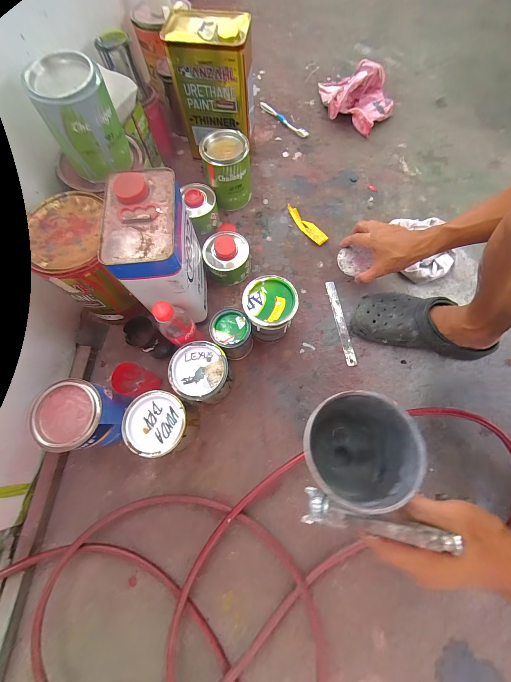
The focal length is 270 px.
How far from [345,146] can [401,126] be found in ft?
0.579

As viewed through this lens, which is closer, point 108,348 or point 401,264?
point 401,264

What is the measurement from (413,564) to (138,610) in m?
0.462

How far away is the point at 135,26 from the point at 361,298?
0.970m

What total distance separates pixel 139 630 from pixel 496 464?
681mm

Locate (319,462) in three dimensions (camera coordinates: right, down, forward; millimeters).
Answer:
(69, 130, 290)

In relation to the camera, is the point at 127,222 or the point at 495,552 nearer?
the point at 495,552

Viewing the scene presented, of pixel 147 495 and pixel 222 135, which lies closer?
pixel 147 495

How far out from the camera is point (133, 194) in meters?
0.400

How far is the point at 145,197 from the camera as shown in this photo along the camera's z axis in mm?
406

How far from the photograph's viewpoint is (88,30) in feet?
2.683

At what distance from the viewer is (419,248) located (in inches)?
18.28

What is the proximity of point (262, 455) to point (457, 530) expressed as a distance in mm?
328

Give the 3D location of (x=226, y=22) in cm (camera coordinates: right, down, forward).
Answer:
(-5.9, -66.1, 55.6)

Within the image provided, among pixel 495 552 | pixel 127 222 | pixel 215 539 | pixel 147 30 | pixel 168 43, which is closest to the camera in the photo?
pixel 495 552

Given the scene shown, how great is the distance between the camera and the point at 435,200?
0.683m

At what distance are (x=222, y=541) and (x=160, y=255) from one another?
18.89 inches

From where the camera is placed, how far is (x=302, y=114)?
805mm

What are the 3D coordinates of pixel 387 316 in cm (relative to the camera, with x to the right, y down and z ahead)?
(26.7, -5.0, 54.4)

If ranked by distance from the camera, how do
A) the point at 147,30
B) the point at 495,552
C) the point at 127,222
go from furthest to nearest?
the point at 147,30, the point at 127,222, the point at 495,552

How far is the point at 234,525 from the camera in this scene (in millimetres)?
477

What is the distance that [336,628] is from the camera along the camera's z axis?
0.434 meters

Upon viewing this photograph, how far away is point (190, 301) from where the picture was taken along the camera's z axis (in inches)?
19.87
